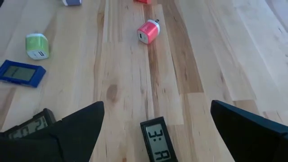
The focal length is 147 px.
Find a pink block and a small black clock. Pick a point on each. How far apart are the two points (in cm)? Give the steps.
Pink block: at (147, 31), depth: about 26.8 cm
Small black clock: at (155, 146), depth: about 19.5 cm
Gap across the image: about 17.9 cm
Depth gap = 26.8 - 19.5 = 7.3 cm
Distance = sqrt(gap across the image^2 + depth gap^2) = sqrt(17.9^2 + 7.3^2) = 19.3 cm
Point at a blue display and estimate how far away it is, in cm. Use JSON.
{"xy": [20, 73], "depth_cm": 23.5}
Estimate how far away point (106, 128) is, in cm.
21.5
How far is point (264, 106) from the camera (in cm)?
23.9
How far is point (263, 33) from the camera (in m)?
0.317
